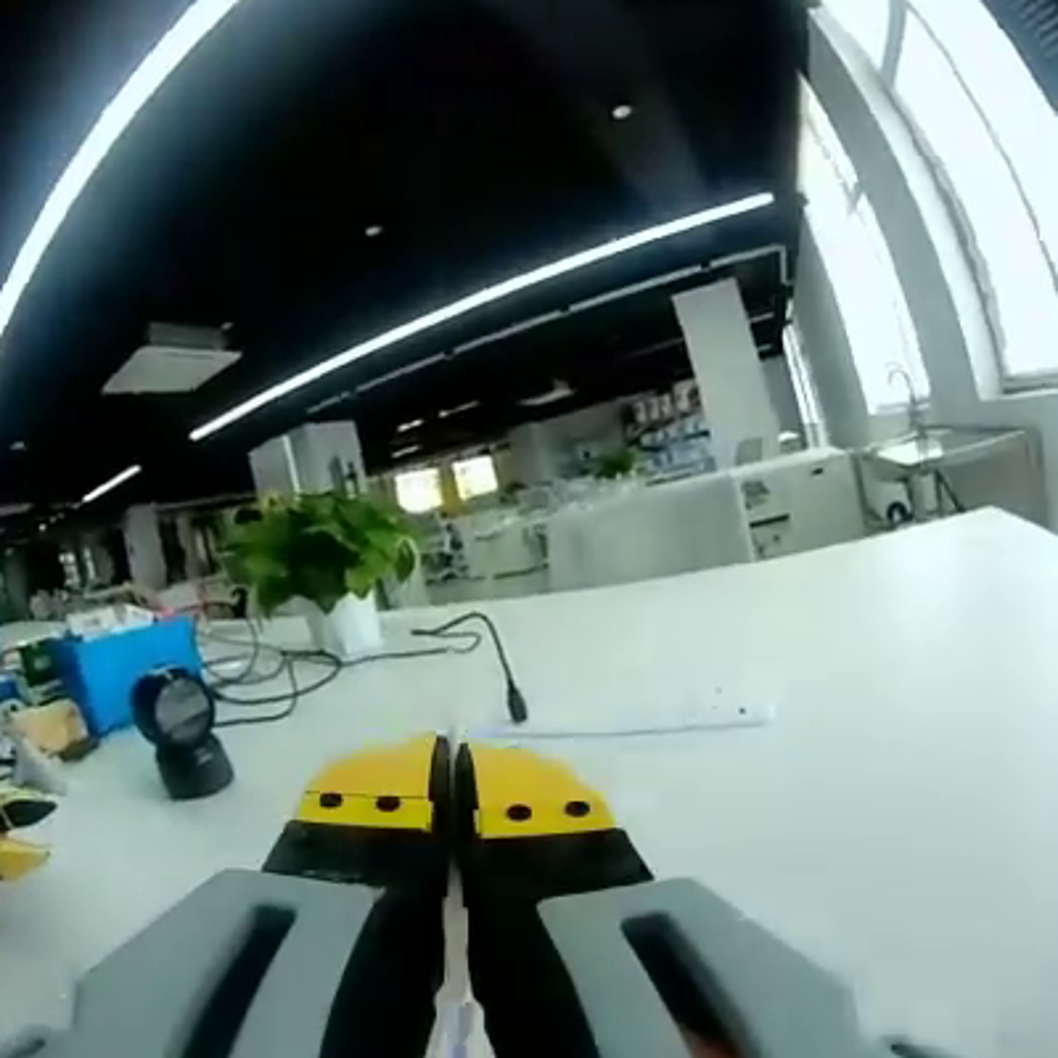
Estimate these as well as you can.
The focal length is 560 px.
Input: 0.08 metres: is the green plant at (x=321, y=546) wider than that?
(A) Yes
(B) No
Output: A
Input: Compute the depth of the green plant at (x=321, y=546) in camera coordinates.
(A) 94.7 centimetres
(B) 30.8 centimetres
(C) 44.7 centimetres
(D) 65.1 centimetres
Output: A
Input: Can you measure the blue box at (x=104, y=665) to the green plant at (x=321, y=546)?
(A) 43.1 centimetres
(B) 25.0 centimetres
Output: A
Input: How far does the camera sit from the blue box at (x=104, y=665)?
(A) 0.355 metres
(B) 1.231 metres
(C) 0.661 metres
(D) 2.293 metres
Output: C
